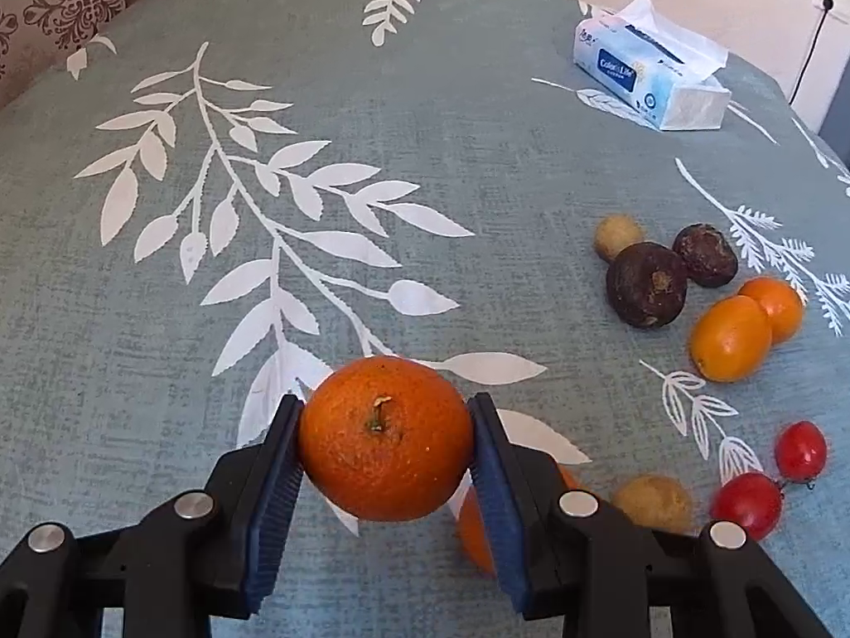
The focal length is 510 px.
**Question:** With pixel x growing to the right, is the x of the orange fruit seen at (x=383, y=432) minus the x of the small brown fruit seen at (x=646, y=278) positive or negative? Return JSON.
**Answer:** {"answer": "negative"}

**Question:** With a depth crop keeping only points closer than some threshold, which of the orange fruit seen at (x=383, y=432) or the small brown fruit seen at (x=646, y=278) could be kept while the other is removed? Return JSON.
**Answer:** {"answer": "the orange fruit"}

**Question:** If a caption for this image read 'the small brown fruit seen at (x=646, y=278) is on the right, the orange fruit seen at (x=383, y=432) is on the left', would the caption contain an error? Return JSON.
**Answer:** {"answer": "no"}

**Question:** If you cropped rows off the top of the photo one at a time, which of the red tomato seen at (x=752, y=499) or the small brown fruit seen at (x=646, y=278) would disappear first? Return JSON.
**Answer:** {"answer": "the small brown fruit"}

